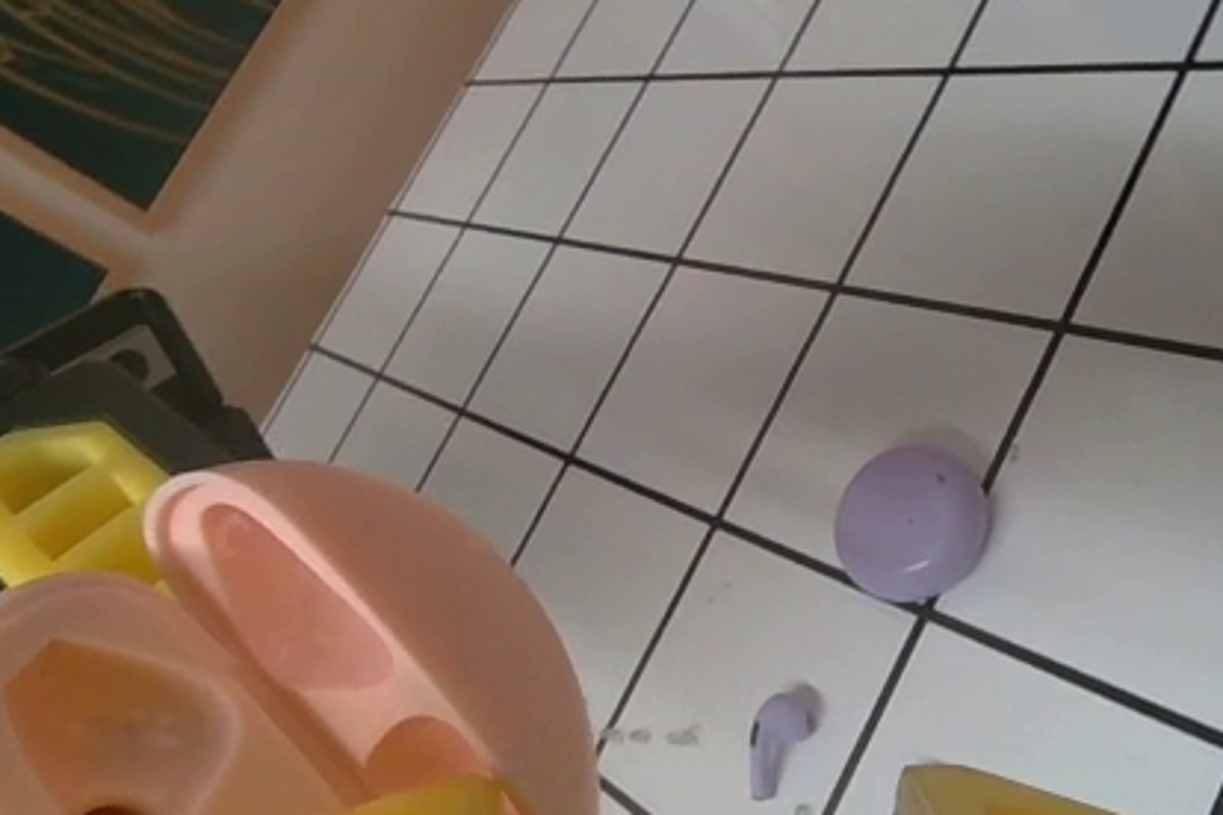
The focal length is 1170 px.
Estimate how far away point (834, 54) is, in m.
0.517
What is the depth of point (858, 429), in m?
0.406
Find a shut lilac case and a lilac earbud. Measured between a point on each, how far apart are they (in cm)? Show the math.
Shut lilac case: at (914, 518), depth ≈ 34.9 cm
Lilac earbud: at (781, 733), depth ≈ 36.3 cm
Difference in the image plane ≈ 7.8 cm
Depth difference = 36.3 − 34.9 = 1.4 cm
Distance = √(difference in the image plane² + depth difference²) = √(7.8² + 1.4²) = 7.9 cm
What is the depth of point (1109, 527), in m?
0.328
